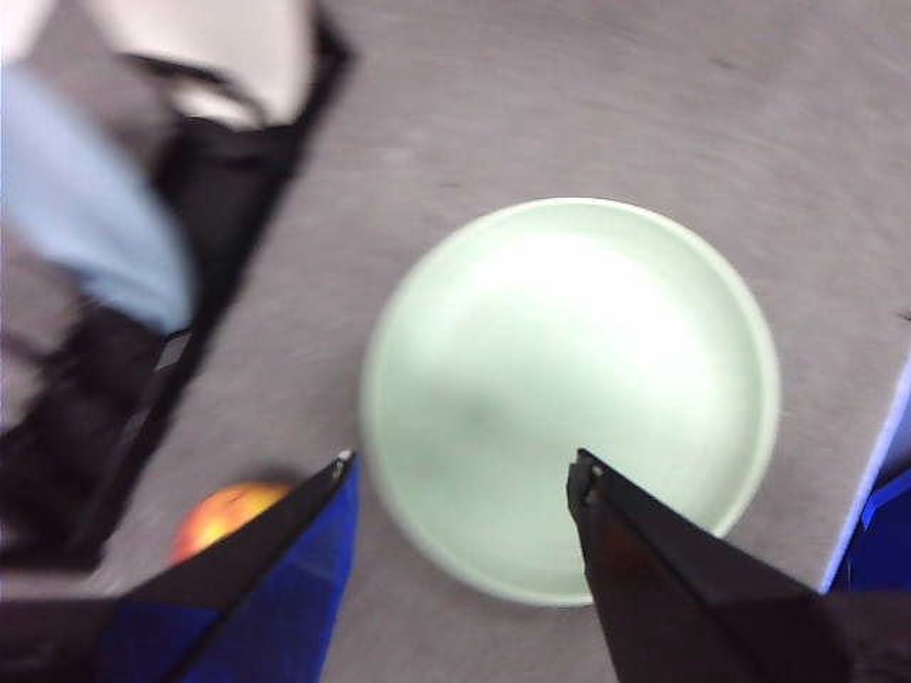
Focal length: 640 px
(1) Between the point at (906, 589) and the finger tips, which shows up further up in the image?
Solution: In the image, the finger tips appear further up.
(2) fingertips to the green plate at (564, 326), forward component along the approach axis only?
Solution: 213 millimeters in the pointing direction.
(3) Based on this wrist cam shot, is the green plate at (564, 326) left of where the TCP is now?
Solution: no
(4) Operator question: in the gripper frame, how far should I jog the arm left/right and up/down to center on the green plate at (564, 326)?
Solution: Move 53 millimeters right and 41 millimeters down.
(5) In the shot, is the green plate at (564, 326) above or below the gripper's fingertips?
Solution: In the shot, the green plate at (564, 326) is above the gripper's fingertips.
